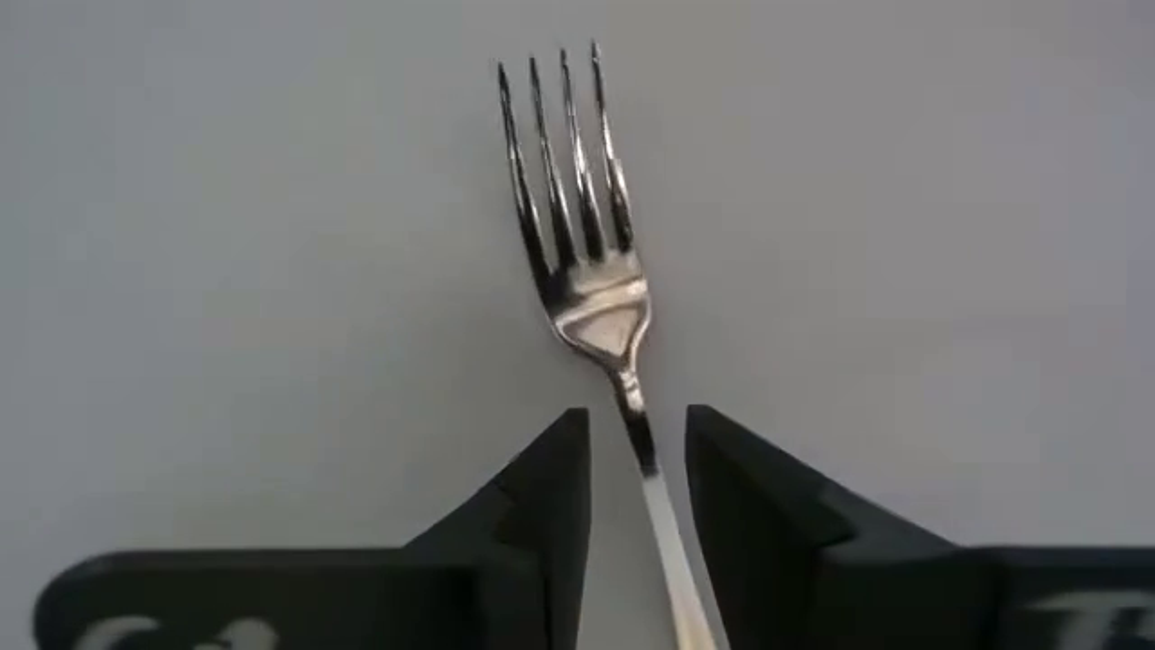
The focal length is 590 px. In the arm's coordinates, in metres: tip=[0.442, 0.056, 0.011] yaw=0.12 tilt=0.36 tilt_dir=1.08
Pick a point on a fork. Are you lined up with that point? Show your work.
Fork: pixel (603, 311)
Spot straight below the gripper: (636, 433)
Gap right in the image ≈ -0.007 m
Gap up in the image ≈ 0.022 m
Image right, in the arm's axes = (cos(yaw), sin(yaw)) = (cos(0.12), sin(0.12)) = (0.993, 0.120)
Image up, in the arm's axes = (-sin(yaw), cos(yaw)) = (-0.120, 0.993)
Move = gap right * image right + gap up * image up = -0.007 * (0.993, 0.120) + 0.022 * (-0.120, 0.993) = (-0.010, 0.021) m
Target = tip + move = (0.442, 0.056) + (-0.010, 0.021) = (0.432, 0.077) m
Length of the move = sqrt((-0.010)^2 + 0.021^2) = 0.023 m
Lined up (within 0.02 m)? 0.023 >= 0.02, so no
